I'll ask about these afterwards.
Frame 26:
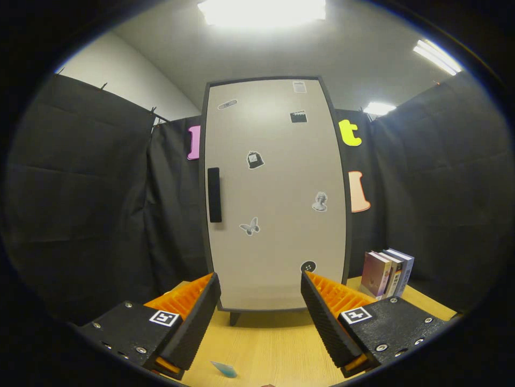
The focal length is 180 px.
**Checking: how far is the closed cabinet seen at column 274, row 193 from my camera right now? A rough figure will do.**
~392 mm

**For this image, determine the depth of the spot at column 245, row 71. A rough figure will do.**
~1916 mm

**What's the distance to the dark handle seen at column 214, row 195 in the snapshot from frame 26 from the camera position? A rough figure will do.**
~396 mm

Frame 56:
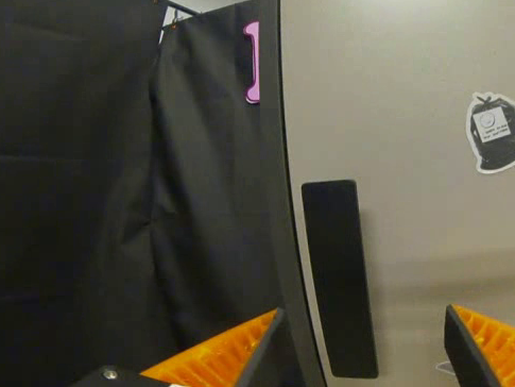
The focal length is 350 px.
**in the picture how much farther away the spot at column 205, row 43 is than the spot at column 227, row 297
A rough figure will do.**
~185 mm

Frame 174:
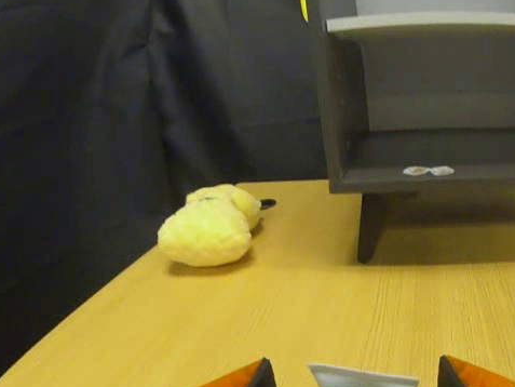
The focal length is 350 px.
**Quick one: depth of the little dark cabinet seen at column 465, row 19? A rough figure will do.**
~277 mm

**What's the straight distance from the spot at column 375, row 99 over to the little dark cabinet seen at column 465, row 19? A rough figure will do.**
~313 mm

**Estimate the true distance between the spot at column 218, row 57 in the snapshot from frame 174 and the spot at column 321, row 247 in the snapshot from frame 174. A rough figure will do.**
~728 mm

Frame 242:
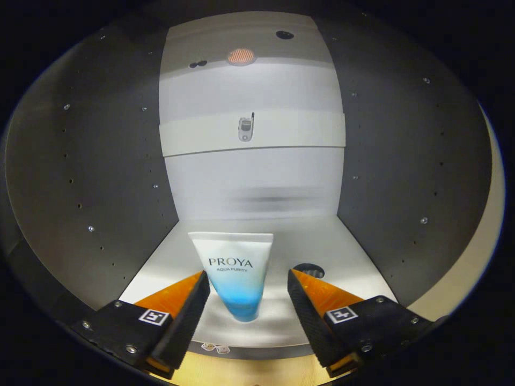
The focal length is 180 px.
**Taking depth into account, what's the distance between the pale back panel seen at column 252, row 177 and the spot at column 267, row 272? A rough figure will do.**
~183 mm

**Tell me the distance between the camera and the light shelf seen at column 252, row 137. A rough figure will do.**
~284 mm

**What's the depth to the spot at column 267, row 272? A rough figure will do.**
~204 mm

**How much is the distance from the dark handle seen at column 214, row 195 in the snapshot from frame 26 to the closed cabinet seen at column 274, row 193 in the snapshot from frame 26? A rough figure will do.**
~137 mm

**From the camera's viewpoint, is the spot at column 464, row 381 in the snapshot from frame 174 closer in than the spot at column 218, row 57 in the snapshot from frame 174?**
Yes

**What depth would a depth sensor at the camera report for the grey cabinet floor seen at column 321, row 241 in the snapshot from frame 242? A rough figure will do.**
~257 mm

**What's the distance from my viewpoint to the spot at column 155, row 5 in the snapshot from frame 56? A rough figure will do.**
~1167 mm

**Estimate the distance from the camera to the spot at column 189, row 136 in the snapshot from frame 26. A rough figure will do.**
~1259 mm

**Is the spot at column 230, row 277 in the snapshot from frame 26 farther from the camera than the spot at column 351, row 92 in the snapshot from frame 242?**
Yes

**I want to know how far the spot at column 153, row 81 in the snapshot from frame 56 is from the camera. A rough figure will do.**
~1143 mm

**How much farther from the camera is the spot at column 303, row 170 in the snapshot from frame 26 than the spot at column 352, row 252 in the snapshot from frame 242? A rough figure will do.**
170 mm

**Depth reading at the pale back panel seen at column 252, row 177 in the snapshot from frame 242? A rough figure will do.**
~309 mm

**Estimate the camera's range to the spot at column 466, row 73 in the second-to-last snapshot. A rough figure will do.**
~496 mm

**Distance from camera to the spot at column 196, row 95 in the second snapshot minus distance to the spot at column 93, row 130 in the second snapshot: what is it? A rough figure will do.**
~172 mm

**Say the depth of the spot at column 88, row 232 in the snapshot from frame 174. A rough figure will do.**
~851 mm

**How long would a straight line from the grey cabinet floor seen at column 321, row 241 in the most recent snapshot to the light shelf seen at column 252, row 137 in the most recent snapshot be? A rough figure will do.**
~226 mm

